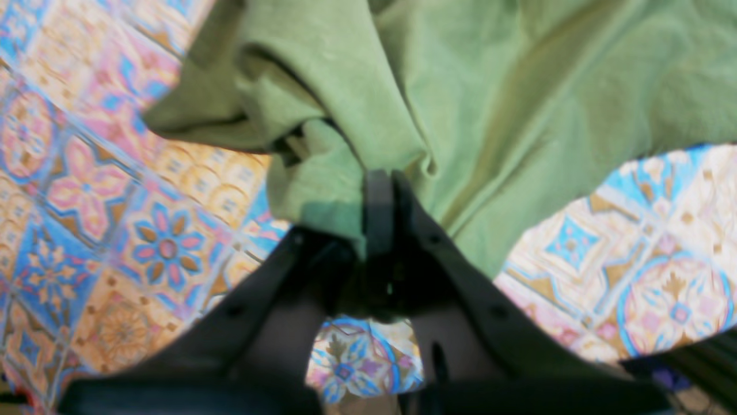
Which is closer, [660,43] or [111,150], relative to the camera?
[660,43]

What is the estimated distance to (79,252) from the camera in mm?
274

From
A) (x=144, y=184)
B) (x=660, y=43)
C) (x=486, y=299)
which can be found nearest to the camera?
(x=486, y=299)

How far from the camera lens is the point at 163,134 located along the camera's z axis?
0.254 m

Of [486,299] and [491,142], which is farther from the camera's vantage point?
[491,142]

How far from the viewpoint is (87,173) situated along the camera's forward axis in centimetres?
26.8

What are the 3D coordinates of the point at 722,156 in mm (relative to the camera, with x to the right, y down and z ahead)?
(238, -37, 209)

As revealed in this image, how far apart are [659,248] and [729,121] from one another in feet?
0.288

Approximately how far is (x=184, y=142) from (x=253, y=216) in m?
0.084

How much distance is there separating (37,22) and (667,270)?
21.45 inches

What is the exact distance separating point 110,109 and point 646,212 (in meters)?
0.425

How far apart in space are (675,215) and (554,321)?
0.110 m

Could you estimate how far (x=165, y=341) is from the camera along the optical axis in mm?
266

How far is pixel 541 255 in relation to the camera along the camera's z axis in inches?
8.93

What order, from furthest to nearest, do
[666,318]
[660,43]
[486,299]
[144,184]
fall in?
[144,184], [666,318], [660,43], [486,299]

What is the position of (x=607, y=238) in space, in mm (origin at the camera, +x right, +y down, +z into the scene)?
(166, 20, 221)

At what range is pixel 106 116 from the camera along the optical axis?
0.262m

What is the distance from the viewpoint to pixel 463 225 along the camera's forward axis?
193mm

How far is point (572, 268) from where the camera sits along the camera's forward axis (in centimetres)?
22.4

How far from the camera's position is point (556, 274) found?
226 mm

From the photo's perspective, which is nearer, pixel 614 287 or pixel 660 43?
pixel 660 43

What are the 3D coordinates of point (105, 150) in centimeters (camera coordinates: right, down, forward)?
(-22.9, -5.1, 26.4)

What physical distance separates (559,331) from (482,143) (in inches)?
5.83
